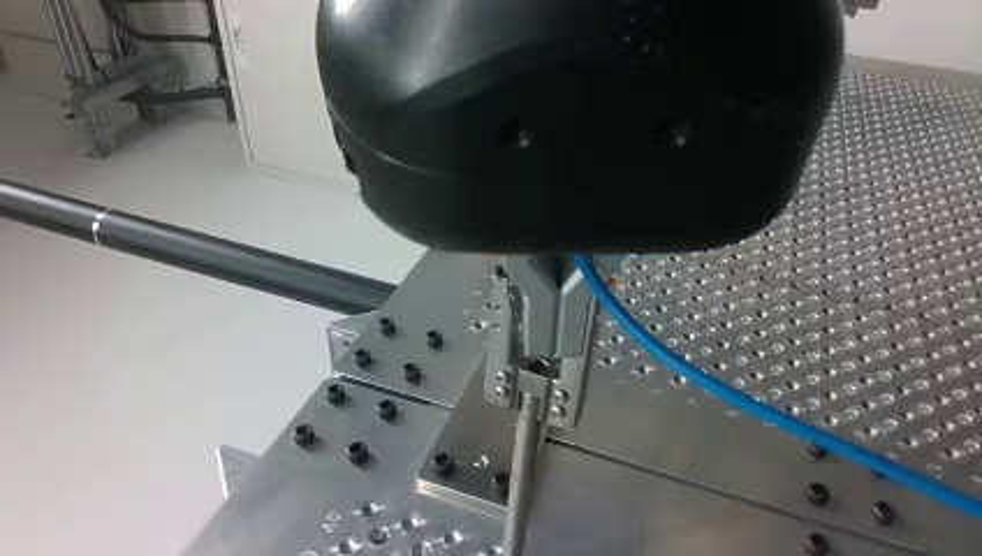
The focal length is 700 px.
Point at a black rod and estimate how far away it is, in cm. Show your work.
Position in the image: (336, 290)
Edge pixels: (188, 269), (198, 233)
Apparent size = √((198 - 188)² + (269 - 233)²) = 37 px
True size ≈ 2.7 cm
Distance from the camera = focal length · true size / apparent size = 700 · 2.7 / 37 = 51.1 cm
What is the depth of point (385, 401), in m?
0.36
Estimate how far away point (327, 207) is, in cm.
178.8
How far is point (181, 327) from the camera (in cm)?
143.8
